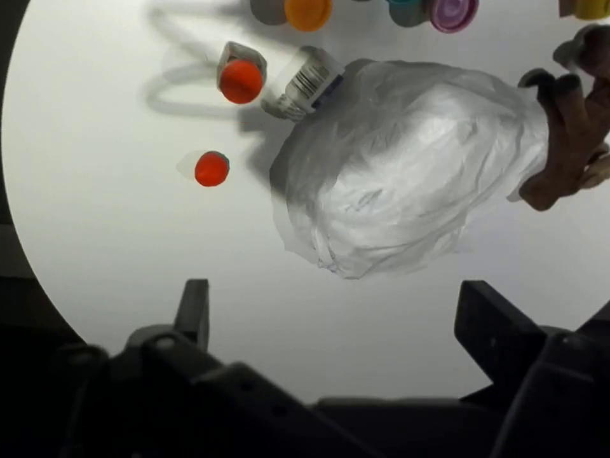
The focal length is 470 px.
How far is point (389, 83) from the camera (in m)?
0.594
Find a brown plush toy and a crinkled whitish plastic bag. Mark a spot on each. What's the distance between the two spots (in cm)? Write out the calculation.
Brown plush toy: at (582, 118), depth ≈ 60.1 cm
Crinkled whitish plastic bag: at (420, 145), depth ≈ 63.1 cm
Offset in the image plane ≈ 19.8 cm
Depth offset = 63.1 - 60.1 = 3.0 cm
Distance = √(offset in the image plane² + depth offset²) = √(19.8² + 3.0²) = 20.0 cm
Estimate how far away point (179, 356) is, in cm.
10.9
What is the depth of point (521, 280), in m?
0.780
